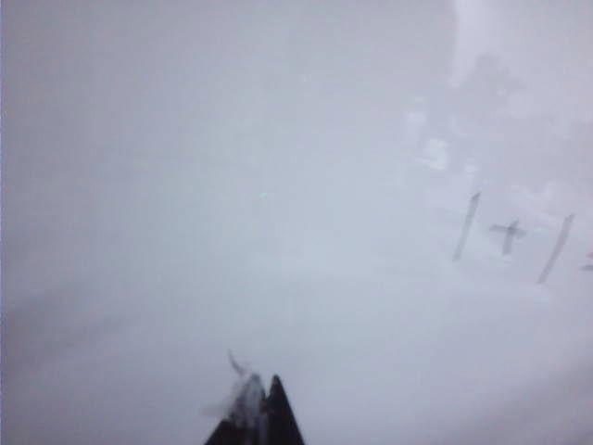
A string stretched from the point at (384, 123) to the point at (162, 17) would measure 19.8 cm.
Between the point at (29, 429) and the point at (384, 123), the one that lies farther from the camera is the point at (29, 429).
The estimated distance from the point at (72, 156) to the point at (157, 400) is 25.9 cm.
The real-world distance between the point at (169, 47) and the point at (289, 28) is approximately 9.8 cm.
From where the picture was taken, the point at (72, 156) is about 36.2 cm away.
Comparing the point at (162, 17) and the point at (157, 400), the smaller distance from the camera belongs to the point at (162, 17).
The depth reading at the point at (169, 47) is 33.8 cm.
